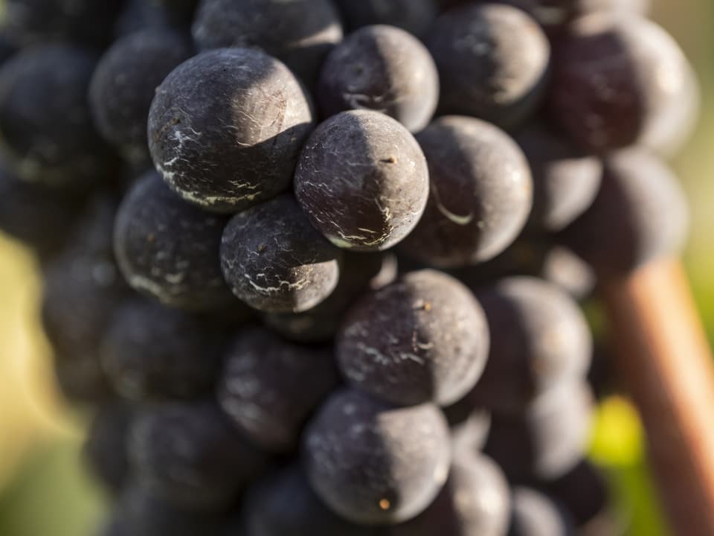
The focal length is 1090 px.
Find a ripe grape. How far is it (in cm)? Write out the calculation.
Location: (227, 129)
Opposite edges: (180, 194), (278, 62)
Size in the image = √((278 - 180)² + (194 - 62)²) = 164 px
Real size ≈ 1.4 cm
Depth = focal length · real size / size in the image = 1090 · 1.4 / 164 = 9.3 cm
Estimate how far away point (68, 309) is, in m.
0.121
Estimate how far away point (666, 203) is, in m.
0.118
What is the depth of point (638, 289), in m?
0.120
